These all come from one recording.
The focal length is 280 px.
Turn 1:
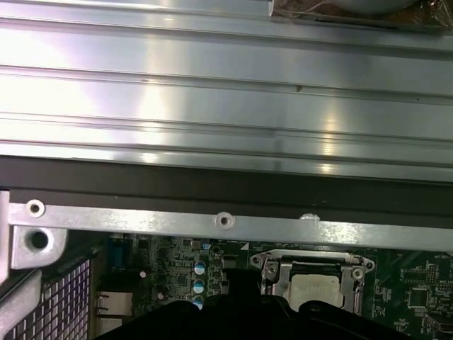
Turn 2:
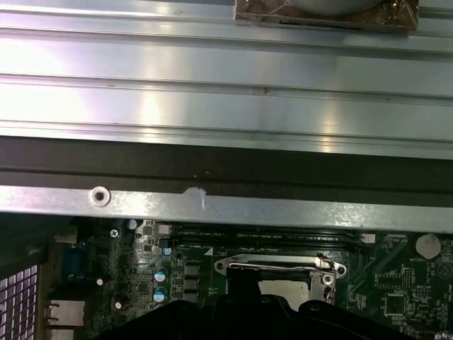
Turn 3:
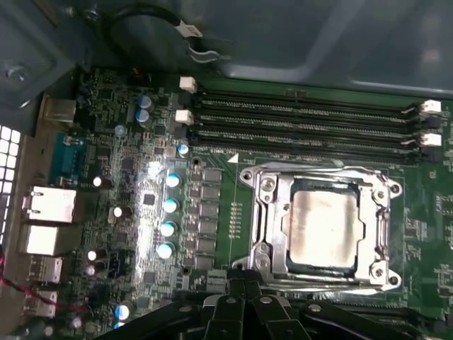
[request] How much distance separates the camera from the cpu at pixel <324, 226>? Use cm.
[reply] 16.7 cm
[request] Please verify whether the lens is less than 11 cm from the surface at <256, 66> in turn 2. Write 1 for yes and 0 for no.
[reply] 0
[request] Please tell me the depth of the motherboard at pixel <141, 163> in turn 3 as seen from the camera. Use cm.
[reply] 17.8 cm
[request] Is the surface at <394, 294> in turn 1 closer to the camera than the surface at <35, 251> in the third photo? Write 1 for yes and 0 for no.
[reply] 0
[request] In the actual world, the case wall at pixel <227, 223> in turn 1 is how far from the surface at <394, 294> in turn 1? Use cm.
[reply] 23.1 cm
